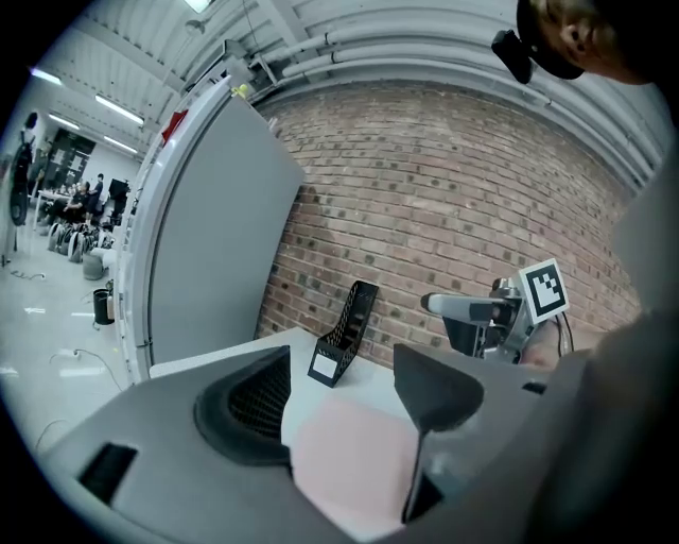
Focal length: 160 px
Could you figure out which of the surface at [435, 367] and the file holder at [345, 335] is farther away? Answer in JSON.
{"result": "file holder at [345, 335]"}
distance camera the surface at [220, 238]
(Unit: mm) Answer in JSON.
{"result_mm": 462}
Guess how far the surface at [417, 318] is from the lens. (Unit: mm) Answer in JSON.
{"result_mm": 578}
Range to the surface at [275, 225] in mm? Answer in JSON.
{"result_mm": 685}
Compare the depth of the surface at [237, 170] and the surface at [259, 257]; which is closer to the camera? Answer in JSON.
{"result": "surface at [237, 170]"}
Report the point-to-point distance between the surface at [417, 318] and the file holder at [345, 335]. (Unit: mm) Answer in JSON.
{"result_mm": 303}
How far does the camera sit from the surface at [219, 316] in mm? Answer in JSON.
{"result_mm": 526}
